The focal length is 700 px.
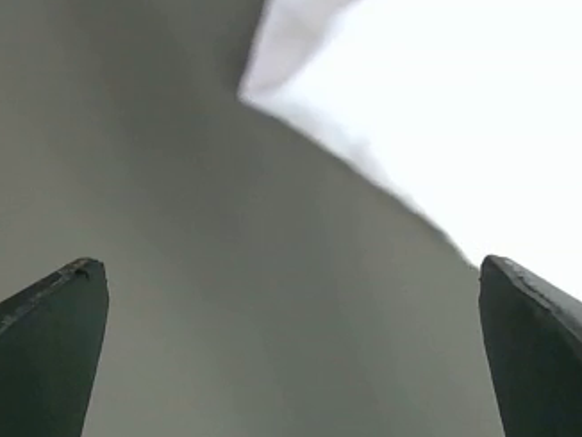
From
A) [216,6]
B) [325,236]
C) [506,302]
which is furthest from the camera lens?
[325,236]

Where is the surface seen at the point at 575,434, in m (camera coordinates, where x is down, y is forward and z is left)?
(0.030, 0.099, -0.040)

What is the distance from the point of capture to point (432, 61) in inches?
9.76

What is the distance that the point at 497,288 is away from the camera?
136mm

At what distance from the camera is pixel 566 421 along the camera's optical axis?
4.01 inches

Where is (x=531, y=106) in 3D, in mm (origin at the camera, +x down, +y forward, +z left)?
(-41, 252, -87)

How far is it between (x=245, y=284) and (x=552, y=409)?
18.9 centimetres

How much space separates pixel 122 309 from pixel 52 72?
3.97 inches

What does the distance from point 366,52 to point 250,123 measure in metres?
0.050

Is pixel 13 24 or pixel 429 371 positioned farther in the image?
pixel 429 371

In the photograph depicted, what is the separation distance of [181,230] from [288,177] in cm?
4.8

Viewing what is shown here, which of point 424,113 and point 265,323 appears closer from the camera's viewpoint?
point 424,113

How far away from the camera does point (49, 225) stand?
27.9cm

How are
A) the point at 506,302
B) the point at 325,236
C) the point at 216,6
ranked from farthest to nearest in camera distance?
the point at 325,236 → the point at 216,6 → the point at 506,302

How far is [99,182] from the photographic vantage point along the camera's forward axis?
10.70 inches

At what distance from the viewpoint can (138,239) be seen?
28.0 cm

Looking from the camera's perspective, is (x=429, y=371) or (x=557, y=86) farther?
(x=429, y=371)

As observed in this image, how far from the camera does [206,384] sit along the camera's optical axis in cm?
30.6

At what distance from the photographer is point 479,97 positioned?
25.2 cm

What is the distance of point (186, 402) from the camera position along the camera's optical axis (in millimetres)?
310

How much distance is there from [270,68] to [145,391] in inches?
6.01

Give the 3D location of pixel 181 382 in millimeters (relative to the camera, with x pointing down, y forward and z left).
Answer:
(71, 306, 48)

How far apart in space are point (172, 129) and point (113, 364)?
109 millimetres
